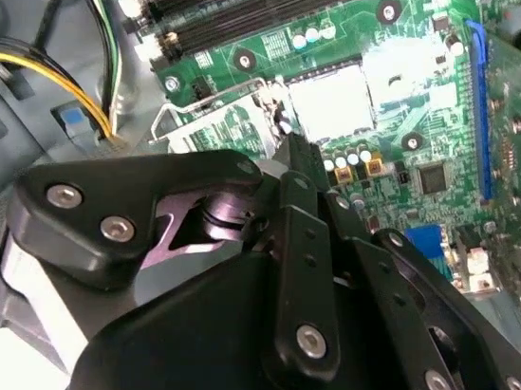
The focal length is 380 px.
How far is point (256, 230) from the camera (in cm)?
10.7
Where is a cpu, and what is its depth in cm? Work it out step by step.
Location: (327, 100)
Endpoints: (297, 115), (367, 95)
Apparent size = √((367 - 297)² + (115 - 95)²) = 73 px
Actual size ≈ 3.9 cm
Distance = focal length · actual size / apparent size = 380 · 3.9 / 73 = 20.3 cm
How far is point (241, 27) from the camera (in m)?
0.185
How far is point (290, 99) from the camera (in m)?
0.207
